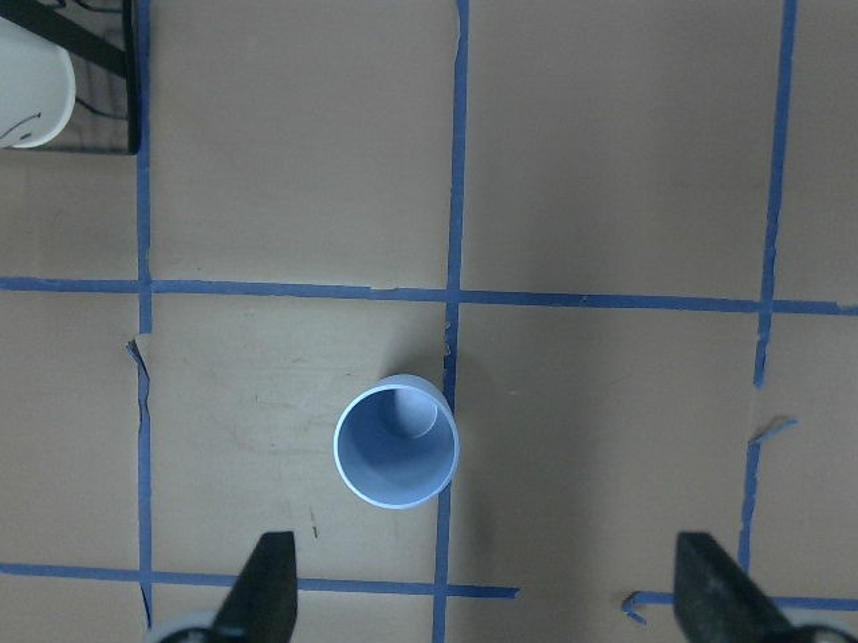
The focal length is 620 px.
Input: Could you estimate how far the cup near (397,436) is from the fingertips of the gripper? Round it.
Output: approx. 33 centimeters
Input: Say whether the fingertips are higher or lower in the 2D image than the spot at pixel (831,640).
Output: higher
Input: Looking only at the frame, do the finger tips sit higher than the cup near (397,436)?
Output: no
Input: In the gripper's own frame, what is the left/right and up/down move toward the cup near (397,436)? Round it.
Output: left by 4 centimeters, down by 7 centimeters
